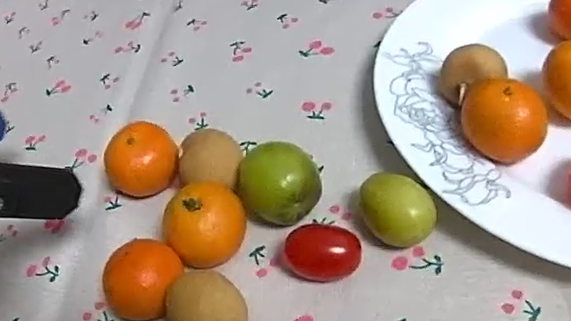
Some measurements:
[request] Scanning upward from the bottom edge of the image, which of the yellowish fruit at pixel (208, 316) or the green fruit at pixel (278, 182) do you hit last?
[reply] the green fruit
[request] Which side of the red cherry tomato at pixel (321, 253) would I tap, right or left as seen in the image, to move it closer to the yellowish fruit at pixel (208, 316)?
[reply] right
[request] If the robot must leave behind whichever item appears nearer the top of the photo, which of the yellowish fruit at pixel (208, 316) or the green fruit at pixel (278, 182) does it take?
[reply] the yellowish fruit
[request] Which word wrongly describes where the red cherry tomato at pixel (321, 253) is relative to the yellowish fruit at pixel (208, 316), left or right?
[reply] left
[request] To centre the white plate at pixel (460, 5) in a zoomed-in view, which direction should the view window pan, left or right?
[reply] right
